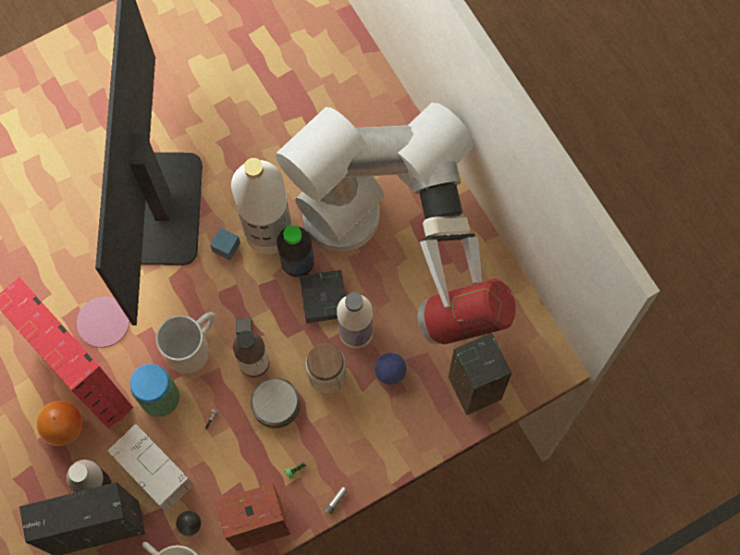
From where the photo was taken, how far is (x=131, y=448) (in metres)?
2.280

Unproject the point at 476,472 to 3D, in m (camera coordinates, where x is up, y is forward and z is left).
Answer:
(-0.454, 3.146, -0.249)

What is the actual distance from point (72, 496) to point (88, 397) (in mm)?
158

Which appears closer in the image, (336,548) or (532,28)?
(336,548)

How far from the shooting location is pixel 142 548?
230.3 centimetres

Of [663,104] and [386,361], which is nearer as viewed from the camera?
[386,361]

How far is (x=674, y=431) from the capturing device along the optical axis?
10.405 ft

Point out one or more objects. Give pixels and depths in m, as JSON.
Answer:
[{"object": "block", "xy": [243, 325], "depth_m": 2.394}, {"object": "ball", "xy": [188, 523], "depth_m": 2.273}]

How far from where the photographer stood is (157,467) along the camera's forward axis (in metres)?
2.270

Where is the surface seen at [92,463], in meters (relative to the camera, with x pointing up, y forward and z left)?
(-0.309, 2.237, 0.461)

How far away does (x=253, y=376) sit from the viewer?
2382 mm

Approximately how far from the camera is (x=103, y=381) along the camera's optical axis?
215.9 centimetres

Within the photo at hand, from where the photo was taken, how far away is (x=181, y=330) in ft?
7.895

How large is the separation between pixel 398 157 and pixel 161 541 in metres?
0.768

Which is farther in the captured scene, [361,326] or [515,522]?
[515,522]

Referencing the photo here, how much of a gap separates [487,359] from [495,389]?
88 millimetres

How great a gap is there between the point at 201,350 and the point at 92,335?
0.223 metres

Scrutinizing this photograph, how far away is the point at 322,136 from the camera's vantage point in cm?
222.5
